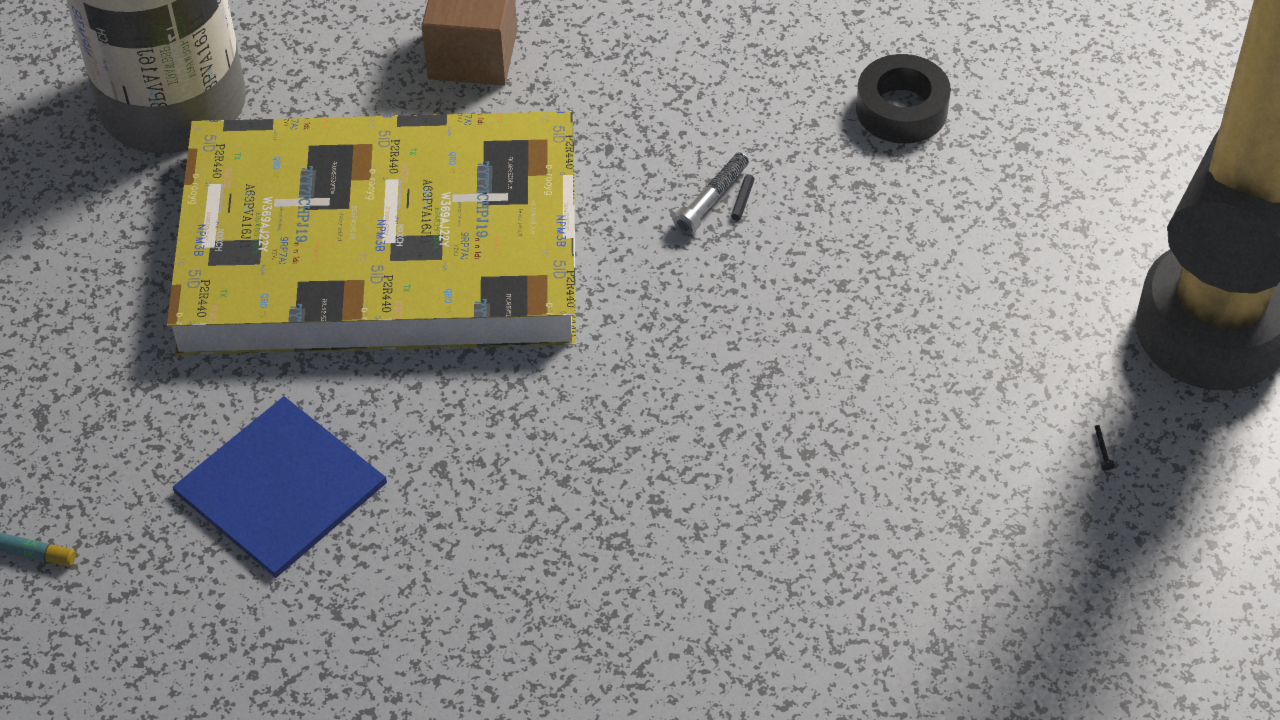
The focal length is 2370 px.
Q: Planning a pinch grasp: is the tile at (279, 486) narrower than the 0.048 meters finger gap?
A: No
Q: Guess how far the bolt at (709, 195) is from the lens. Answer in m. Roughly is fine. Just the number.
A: 1.3
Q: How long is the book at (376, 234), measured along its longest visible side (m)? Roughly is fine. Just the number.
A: 0.2
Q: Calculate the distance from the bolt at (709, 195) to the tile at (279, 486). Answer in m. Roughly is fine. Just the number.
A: 0.3
